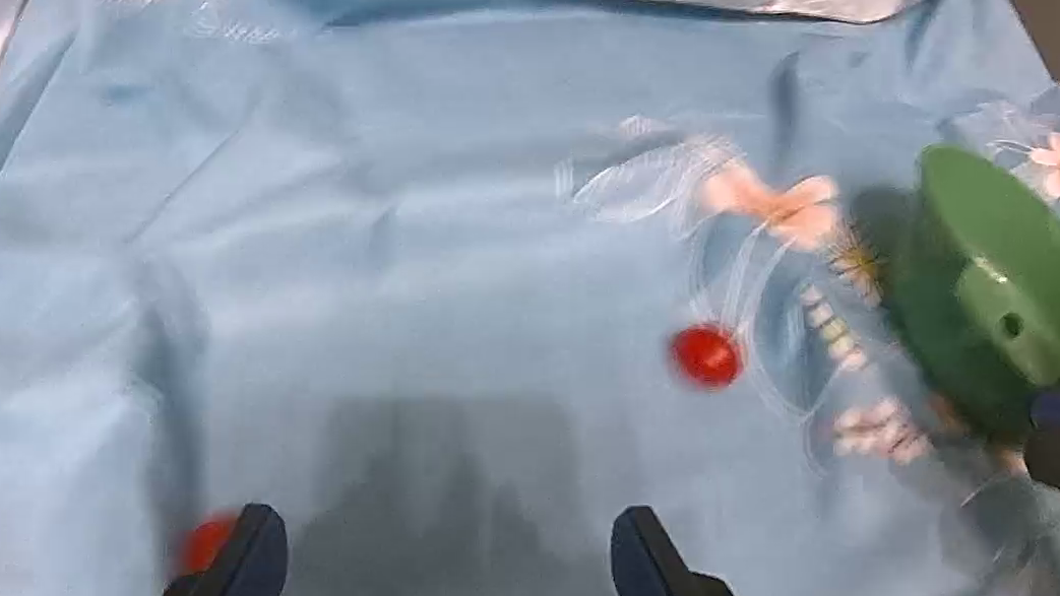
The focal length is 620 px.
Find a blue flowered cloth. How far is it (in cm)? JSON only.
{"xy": [352, 224], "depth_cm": 25.3}
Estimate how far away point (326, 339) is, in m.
0.248
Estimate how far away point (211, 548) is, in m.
0.170
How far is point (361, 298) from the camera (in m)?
0.261
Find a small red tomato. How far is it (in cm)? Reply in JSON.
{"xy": [707, 352], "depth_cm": 24.3}
